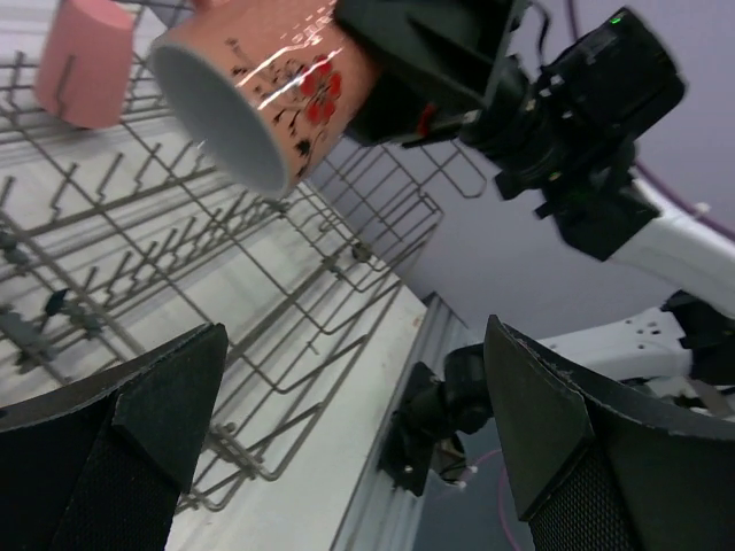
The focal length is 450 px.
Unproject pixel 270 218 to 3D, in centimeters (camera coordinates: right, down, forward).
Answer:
(-14.9, -8.6, 64.2)

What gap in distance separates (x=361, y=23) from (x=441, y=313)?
681 millimetres

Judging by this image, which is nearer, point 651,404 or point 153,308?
point 651,404

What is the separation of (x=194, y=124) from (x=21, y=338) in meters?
0.189

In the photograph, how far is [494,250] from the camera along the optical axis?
2.579 feet

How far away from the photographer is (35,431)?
6.9cm

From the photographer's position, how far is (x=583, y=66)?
0.904ft

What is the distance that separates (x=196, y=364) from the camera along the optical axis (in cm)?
12.9

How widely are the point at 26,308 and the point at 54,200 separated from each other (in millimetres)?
93

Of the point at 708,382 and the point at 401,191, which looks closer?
the point at 708,382

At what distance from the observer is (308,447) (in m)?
0.480

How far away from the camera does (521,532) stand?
2.126 feet

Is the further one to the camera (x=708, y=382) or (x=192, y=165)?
(x=192, y=165)

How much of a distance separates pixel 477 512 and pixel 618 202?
473 mm

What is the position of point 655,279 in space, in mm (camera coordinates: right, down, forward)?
(459, 1, 727)

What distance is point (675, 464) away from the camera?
6.0 cm

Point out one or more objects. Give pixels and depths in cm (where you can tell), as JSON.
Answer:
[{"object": "mug", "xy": [270, 86], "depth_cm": 17.5}, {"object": "rack wires", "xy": [230, 264]}]

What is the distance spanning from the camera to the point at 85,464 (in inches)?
3.20
